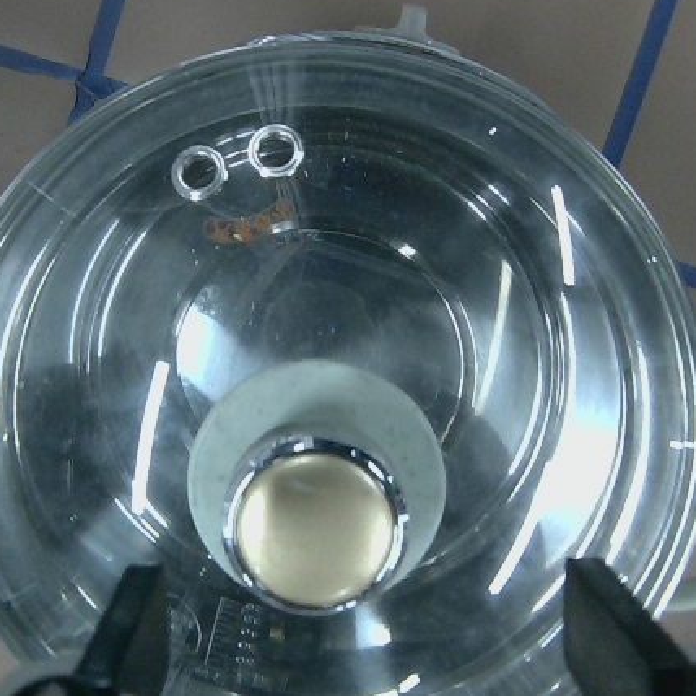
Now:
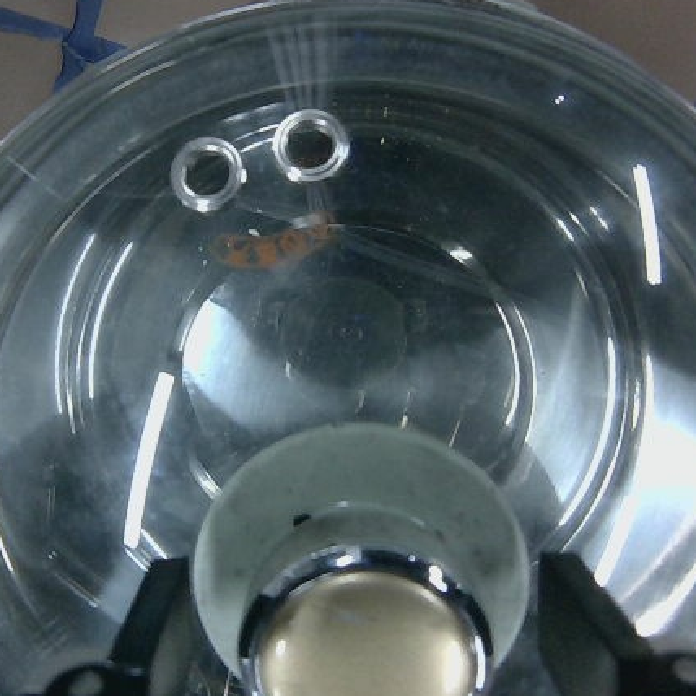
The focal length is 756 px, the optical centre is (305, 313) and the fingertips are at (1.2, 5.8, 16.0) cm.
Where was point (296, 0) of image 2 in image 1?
[267, 45]
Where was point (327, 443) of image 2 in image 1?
[289, 373]
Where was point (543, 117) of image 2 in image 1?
[457, 137]
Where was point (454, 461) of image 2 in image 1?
[387, 387]
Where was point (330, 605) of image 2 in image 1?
[288, 479]
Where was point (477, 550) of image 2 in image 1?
[404, 456]
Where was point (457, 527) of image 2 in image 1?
[389, 439]
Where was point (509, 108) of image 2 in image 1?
[434, 127]
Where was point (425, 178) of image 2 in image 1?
[378, 189]
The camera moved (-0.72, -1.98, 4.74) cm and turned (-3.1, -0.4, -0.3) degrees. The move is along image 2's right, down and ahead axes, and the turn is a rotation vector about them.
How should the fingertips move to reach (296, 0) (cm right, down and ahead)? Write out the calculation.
Match in image 1: (267, 45)
Lens distortion: small
Without the rotation = (267, 45) rotated by (3.1, 0.4, 0.3) degrees = (273, -2)
Disparity in x = 273 − 296 = -23 px
Pixels from centre = 273 − 305 = -32 px
Depth = (focal length × move right − pixels from centre × move ahead) / disparity = (756 × (-0.72) − (-32) × 4.74) / (-23) = (-544.32 − (-151.68)) / (-23) = -392.64 / (-23) = 17.1 cm
Right of the camera = (x − centre x) × depth / focal length = (296 − 305) × 17.1 / 756 = -0.2 cm
Down from the camera = (y − centre y) × depth / focal length = (0 − 313) × 17.1 / 756 = -7.1 cm
From the fingertips = (right, down, depth) − fingertips = (-0.2, -7.1, 17.1) − (1.2, 5.8, 16.0) = (-1.4, -12.9, 1.1) cm
Between the fingers? no
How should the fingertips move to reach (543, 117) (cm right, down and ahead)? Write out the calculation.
Match in image 1: (457, 137)
Lens distortion: small
Without the rotation = (457, 137) rotated by (3.1, 0.4, 0.3) degrees = (466, 94)
Disparity in x = 466 − 543 = -77 px
Pixels from centre = 466 − 305 = 161 px
Depth = (focal length × move right − pixels from centre × move ahead) / disparity = (756 × (-0.72) − 161 × 4.74) / (-77) = (-544.32 − 763.14) / (-77) = -1307.46 / (-77) = 17.0 cm
Right of the camera = (x − centre x) × depth / focal length = (543 − 305) × 17.0 / 756 = 5.4 cm
Down from the camera = (y − centre y) × depth / focal length = (117 − 313) × 17.0 / 756 = -4.4 cm
From the fingertips = (right, down, depth) − fingertips = (5.4, -4.4, 17.0) − (1.2, 5.8, 16.0) = (4.2, -10.2, 1.0) cm
Between the fingers? no
